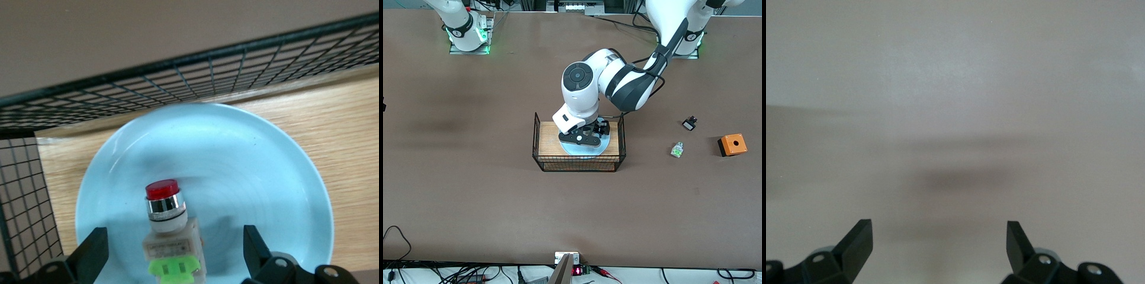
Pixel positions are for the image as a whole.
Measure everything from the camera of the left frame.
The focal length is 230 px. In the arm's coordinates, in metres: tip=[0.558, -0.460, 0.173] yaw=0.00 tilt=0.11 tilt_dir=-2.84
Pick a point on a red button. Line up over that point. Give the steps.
Red button: at (168, 227)
Spot straight below the gripper: (177, 231)
Offset right in the image ≈ -0.004 m
Offset up in the image ≈ 0.006 m
Image right, in the arm's axes = (cos(yaw), sin(yaw)) = (cos(0.00), sin(0.00)) = (1.000, 0.000)
Image up, in the arm's axes = (-sin(yaw), cos(yaw)) = (0.000, 1.000)
Move = offset right × image right + offset up × image up = -0.004 × (1.000, 0.000) + 0.006 × (0.000, 1.000) = (-0.004, 0.006) m
New position = tip + move = (0.558, -0.460) + (-0.004, 0.006) = (0.554, -0.454) m
Length of the move = √((-0.004)² + 0.006²) = 0.007 m
Lined up before moving (within 0.02 m)? 0.007 < 0.02, so yes
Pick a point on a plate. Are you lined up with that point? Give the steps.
Plate: at (254, 177)
Spot straight below the gripper: (177, 231)
Offset right in the image ≈ 0.057 m
Offset up in the image ≈ 0.035 m
Image right, in the arm's axes = (cos(yaw), sin(yaw)) = (cos(0.00), sin(0.00)) = (1.000, 0.000)
Image up, in the arm's axes = (-sin(yaw), cos(yaw)) = (0.000, 1.000)
Move = offset right × image right + offset up × image up = 0.057 × (1.000, 0.000) + 0.035 × (0.000, 1.000) = (0.057, 0.035) m
New position = tip + move = (0.558, -0.460) + (0.057, 0.035) = (0.615, -0.425) m
Length of the move = √(0.057² + 0.035²) = 0.067 m
Lined up (within 0.02 m)? 0.067 ≥ 0.02, so no
